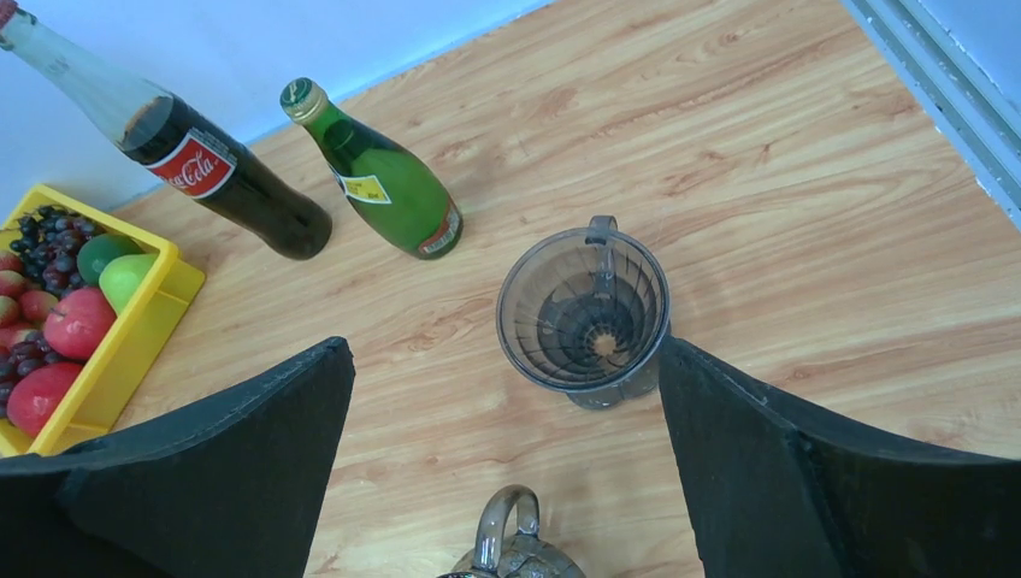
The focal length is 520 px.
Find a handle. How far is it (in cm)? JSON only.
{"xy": [605, 222], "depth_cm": 33.6}
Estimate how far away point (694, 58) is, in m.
0.456
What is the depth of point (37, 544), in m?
0.054
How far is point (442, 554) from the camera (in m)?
0.361
